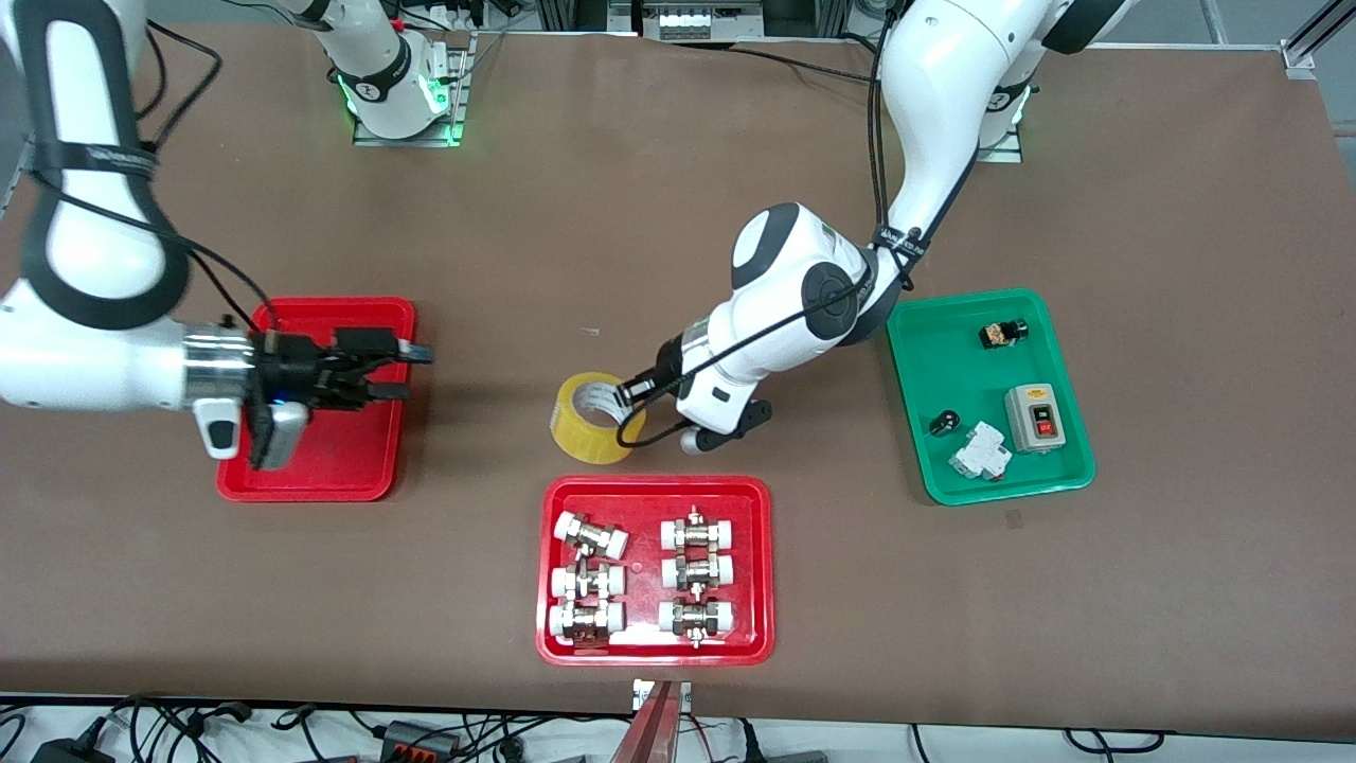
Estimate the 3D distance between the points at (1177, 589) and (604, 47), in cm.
132.8
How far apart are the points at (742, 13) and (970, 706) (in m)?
2.10
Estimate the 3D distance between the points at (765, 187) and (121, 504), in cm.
115.4
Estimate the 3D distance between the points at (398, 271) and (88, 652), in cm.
70.9
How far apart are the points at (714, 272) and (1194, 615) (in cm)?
88.2
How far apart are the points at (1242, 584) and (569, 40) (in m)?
1.45
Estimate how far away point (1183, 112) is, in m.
1.29
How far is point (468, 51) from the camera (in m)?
1.33
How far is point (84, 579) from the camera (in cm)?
102.0
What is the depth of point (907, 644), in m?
0.99
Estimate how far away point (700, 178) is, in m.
1.23
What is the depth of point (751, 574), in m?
1.02
